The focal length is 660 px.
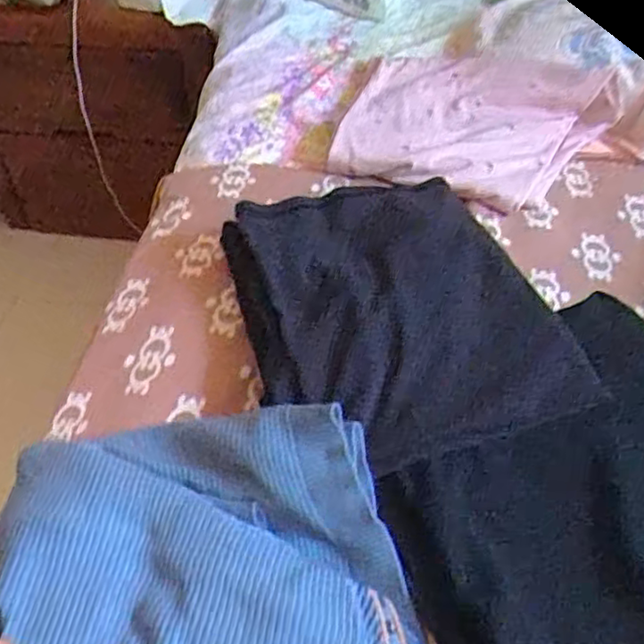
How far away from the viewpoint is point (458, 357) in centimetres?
52.1

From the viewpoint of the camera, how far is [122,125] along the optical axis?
137.7 centimetres

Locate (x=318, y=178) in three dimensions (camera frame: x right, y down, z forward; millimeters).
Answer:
(-4, -174, 808)

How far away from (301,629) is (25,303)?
1337 mm

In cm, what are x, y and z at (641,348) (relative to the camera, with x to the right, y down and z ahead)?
(25.1, 2.1, 52.0)

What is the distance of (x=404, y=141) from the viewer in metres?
0.761

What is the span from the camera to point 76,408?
1.903 feet

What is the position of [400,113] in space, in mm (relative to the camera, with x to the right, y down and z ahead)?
(96, -256, 815)

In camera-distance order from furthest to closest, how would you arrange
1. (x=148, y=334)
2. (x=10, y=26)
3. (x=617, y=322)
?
(x=10, y=26), (x=148, y=334), (x=617, y=322)

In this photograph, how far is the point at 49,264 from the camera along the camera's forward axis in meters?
1.524

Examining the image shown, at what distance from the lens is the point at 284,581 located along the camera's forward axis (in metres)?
0.432

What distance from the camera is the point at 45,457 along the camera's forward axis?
498 mm

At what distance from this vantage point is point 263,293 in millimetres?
626

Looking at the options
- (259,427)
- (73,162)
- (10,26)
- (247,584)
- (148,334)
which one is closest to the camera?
(247,584)

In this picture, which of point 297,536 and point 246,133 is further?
point 246,133

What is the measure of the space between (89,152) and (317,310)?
0.962 meters

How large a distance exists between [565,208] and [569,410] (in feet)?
1.164

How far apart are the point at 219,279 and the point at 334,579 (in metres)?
0.334

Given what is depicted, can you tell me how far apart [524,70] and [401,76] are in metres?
0.156

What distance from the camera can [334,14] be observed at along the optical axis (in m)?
1.116

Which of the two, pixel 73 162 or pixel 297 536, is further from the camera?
pixel 73 162

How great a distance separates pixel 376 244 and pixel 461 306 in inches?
4.55

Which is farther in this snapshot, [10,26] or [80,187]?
[80,187]
